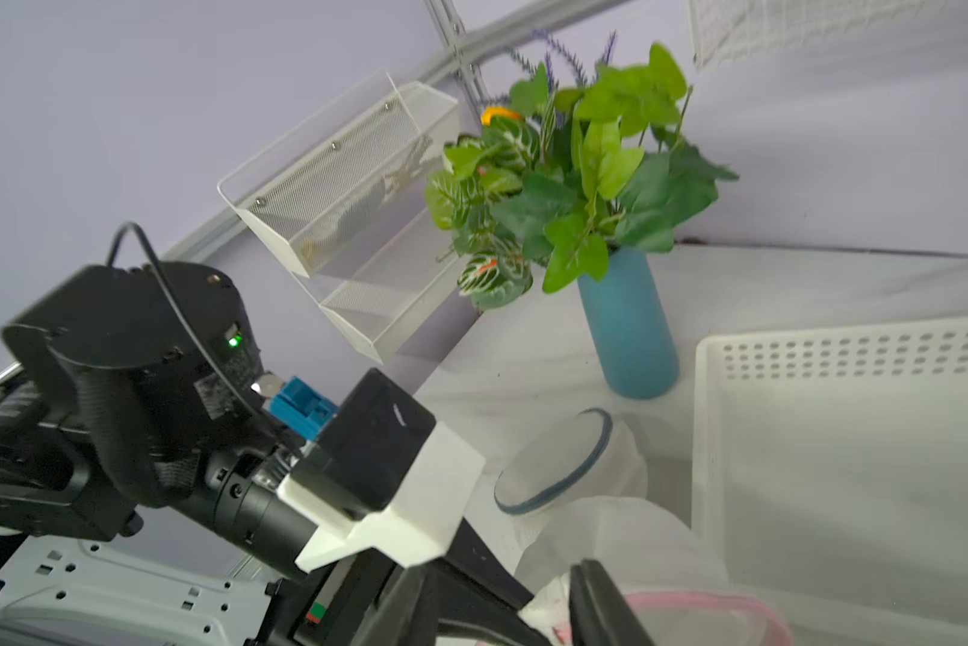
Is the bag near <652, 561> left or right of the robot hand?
Right
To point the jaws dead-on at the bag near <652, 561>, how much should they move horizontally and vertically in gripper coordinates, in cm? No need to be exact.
7 cm to the right, then 8 cm down
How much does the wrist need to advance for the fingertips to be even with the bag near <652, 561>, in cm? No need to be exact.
7 cm
